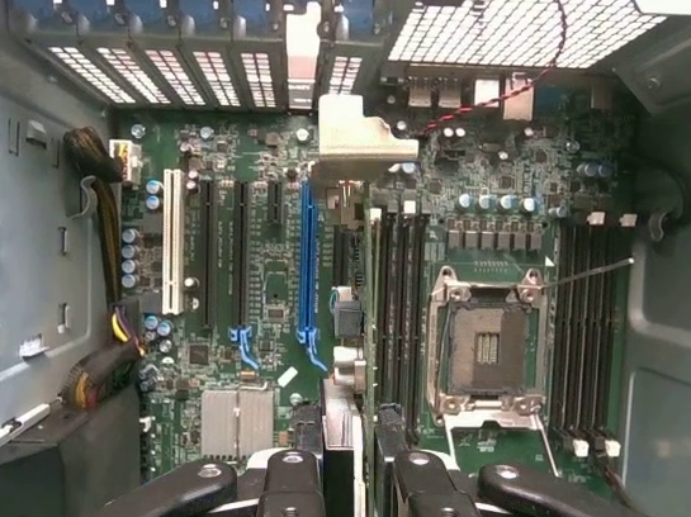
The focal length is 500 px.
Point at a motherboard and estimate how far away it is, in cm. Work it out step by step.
Pixel: (274, 283)
Edges: (128, 297), (623, 290)
Size in pixels = √((623 − 128)² + (297 − 290)²) = 495 px
True size ≈ 31.6 cm
Depth = focal length × true size / size in pixels = 500 × 31.6 / 495 = 31.9 cm
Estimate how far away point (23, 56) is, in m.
0.21
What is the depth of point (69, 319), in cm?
25.7
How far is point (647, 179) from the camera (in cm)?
30.7
